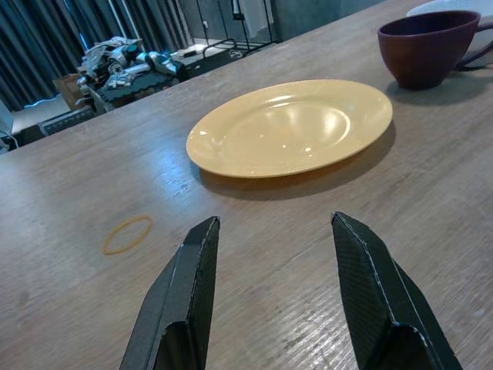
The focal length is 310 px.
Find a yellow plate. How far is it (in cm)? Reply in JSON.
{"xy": [260, 122], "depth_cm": 36.4}
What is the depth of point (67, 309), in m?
0.209
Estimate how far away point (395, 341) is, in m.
0.066
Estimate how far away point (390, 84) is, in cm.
38.0
